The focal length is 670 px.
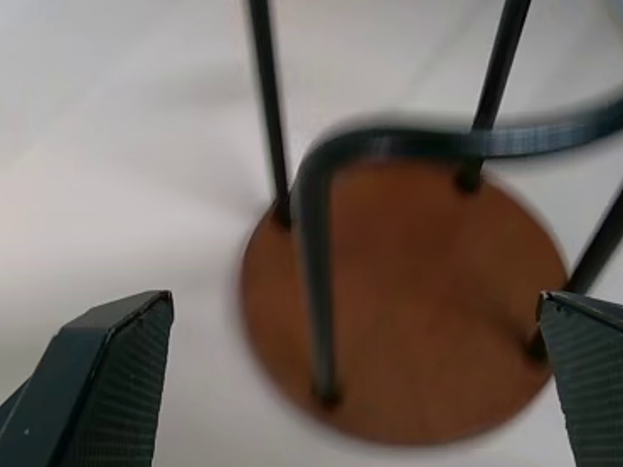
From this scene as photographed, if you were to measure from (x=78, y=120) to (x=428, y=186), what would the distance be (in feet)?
0.464

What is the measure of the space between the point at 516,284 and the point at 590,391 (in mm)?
129

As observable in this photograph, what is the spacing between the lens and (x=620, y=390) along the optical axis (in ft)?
0.268

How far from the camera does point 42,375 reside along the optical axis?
0.233 ft

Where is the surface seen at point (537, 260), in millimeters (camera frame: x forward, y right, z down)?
(221, 74, 9)

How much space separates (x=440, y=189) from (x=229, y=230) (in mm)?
76

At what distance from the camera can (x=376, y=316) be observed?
0.696 ft

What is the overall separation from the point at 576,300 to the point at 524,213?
13.8 centimetres

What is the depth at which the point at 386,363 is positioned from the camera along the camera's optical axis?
8.03 inches

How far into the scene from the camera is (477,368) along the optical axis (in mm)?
202

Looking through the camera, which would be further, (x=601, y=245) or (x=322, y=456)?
(x=322, y=456)

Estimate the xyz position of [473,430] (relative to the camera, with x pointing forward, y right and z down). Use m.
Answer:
(0.193, 0.047, 0.058)

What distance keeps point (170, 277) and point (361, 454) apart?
0.087 meters

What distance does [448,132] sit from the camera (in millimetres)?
91

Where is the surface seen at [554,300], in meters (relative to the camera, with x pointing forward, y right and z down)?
(0.104, 0.038, 0.011)

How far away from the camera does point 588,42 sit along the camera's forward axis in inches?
11.07

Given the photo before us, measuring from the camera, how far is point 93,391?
0.227 feet

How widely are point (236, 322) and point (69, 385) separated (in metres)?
0.150

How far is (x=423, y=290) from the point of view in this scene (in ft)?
0.710

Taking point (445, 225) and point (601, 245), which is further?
point (445, 225)
